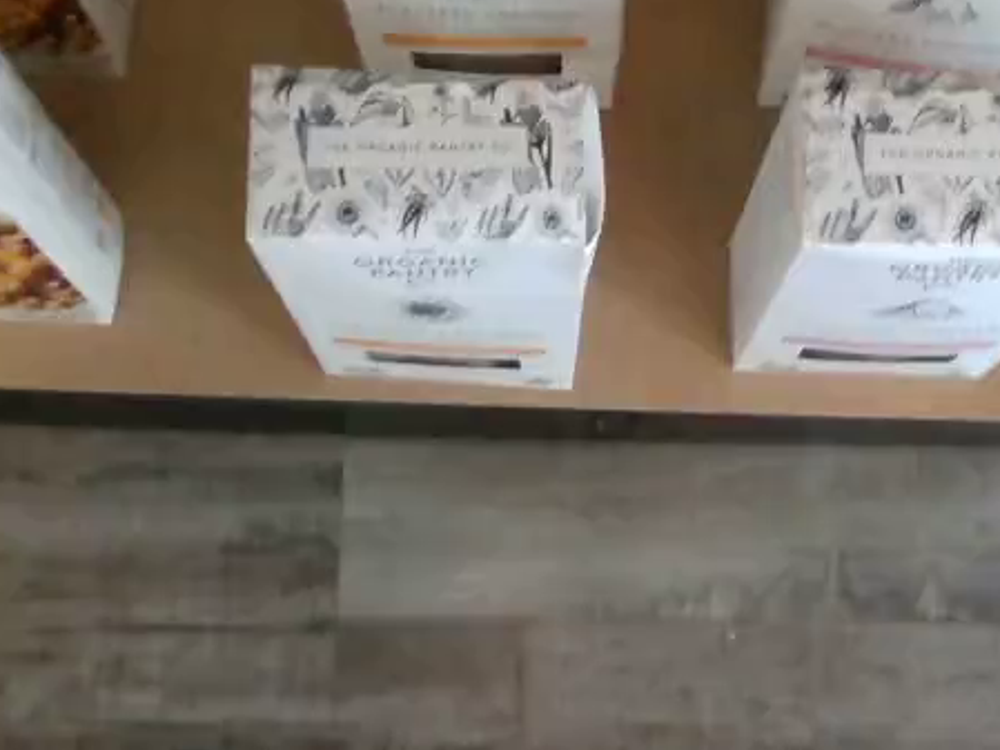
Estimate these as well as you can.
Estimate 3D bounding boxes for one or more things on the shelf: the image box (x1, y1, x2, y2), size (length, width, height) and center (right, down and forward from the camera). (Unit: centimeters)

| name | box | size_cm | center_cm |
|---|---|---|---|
| white patterned box | [247, 67, 604, 389] | [12.3, 6.5, 19.2] | [-2.3, -4.6, 56.8] |

